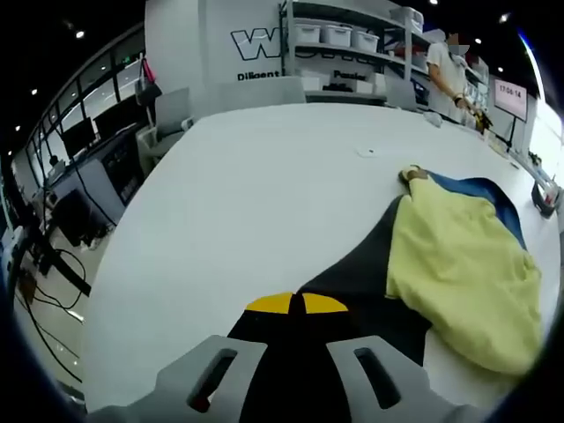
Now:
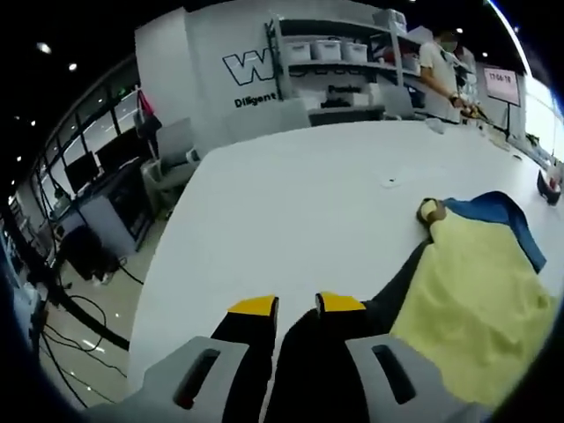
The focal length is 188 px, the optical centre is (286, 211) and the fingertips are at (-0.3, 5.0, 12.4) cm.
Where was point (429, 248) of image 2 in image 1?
[406, 197]
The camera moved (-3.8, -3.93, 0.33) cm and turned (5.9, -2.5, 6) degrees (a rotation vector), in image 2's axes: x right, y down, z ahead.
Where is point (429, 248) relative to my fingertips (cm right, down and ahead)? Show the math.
Match in image 1: (406, 197)
Lens distortion: too large to triangulate
Estimated depth ~ 16.6 cm
Right of the camera ~ 16.5 cm
Down from the camera ~ 4.2 cm
Offset = (right, down, depth) - fingertips = (16.5, 4.2, 16.6) - (-0.3, 5.0, 12.4) = (16.8, -0.8, 4.2) cm
Between the fingers? no
